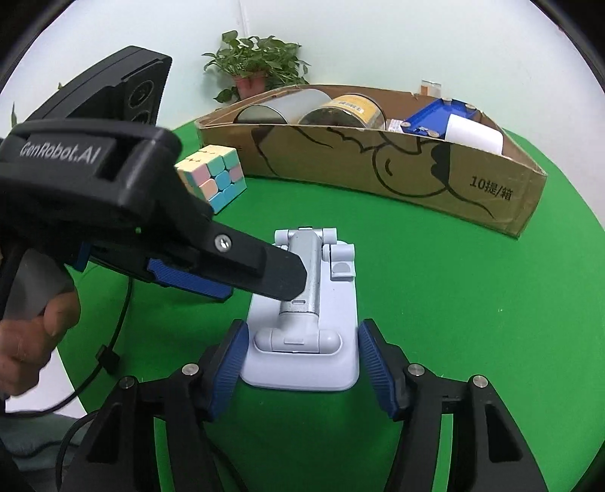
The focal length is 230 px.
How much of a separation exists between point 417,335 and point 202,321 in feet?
0.427

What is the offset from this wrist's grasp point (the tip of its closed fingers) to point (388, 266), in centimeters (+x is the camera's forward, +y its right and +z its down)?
(1.6, 5.5, -3.3)

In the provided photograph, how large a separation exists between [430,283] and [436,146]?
0.334ft

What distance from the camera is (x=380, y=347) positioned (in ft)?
0.284

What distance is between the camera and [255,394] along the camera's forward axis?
105 mm

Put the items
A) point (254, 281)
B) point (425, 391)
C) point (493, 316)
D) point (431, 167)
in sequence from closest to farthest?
1. point (425, 391)
2. point (254, 281)
3. point (493, 316)
4. point (431, 167)

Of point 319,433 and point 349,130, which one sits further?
point 349,130

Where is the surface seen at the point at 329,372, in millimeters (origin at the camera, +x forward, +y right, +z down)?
(105, 13, 55)

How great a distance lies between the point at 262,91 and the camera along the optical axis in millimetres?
836

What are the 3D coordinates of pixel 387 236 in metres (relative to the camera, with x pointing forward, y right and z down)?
(0.163, 0.063, -0.018)

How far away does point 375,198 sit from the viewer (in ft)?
0.645

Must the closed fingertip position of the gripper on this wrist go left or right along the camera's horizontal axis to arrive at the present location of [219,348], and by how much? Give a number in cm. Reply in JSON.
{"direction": "left", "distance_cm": 3.5}

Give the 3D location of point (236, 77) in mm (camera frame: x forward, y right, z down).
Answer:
(749, -284, -796)

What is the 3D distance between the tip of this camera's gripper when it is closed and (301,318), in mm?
16

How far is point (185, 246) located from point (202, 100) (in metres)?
1.087

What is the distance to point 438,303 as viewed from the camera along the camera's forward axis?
12.2 centimetres

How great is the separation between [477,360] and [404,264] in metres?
0.079

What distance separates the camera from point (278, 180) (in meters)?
0.238

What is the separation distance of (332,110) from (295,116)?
56 mm

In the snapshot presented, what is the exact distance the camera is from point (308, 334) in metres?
0.111

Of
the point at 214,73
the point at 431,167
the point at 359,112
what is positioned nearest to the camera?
the point at 431,167

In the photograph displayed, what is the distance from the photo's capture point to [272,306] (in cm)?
13.2

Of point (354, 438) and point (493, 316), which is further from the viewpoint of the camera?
point (493, 316)

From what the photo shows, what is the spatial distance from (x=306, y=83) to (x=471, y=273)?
1071mm

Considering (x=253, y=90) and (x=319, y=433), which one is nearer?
(x=319, y=433)

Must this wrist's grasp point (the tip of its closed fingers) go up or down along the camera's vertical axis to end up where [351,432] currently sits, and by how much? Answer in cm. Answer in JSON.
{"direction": "down", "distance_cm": 4.3}

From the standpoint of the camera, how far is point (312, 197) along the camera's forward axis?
0.207 m
